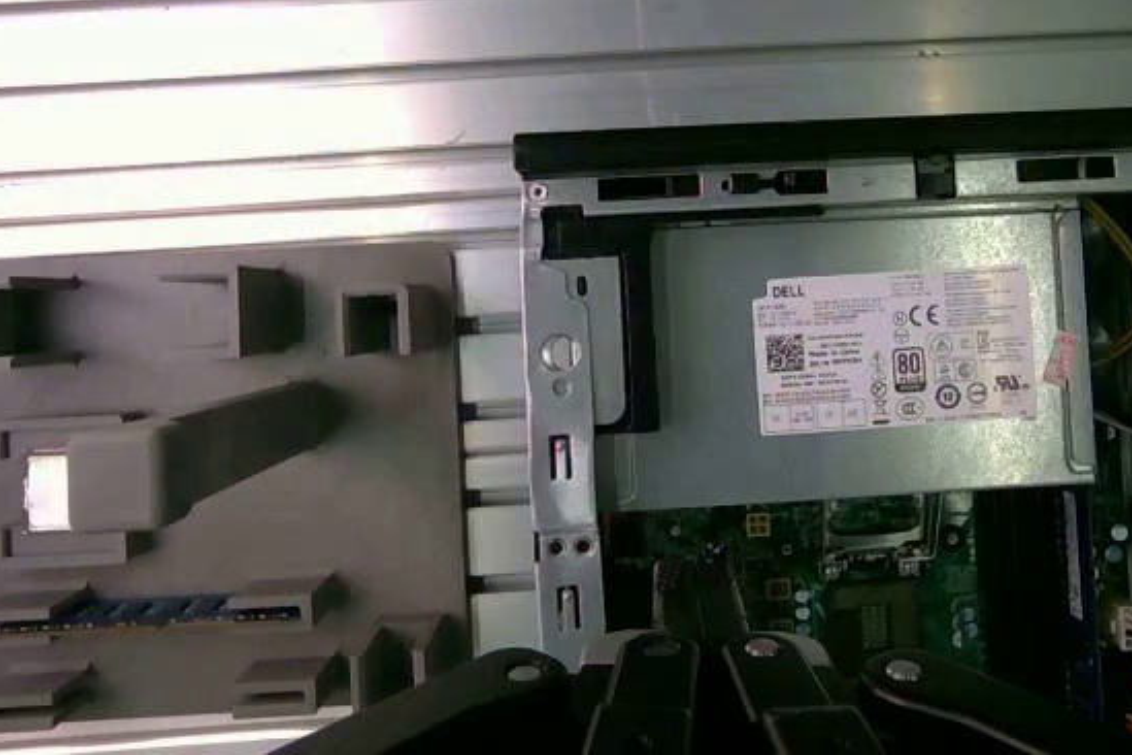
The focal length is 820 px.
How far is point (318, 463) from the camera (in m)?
0.370
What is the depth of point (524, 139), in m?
0.209
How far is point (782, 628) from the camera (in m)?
0.355
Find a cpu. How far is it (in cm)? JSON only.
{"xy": [50, 491], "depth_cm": 35.3}
